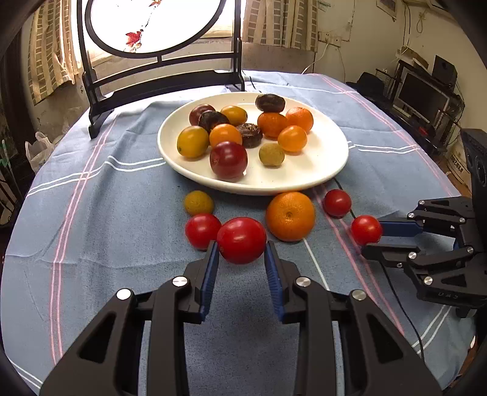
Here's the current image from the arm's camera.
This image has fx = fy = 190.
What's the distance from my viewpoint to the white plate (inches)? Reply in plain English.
The camera is 9 inches from the white plate.

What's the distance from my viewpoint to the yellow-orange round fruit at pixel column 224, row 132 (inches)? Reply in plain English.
The camera is 8 inches from the yellow-orange round fruit at pixel column 224, row 132.

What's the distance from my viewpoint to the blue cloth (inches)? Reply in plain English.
The camera is 6 inches from the blue cloth.

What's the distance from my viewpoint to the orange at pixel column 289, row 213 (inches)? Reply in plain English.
The camera is 6 inches from the orange at pixel column 289, row 213.

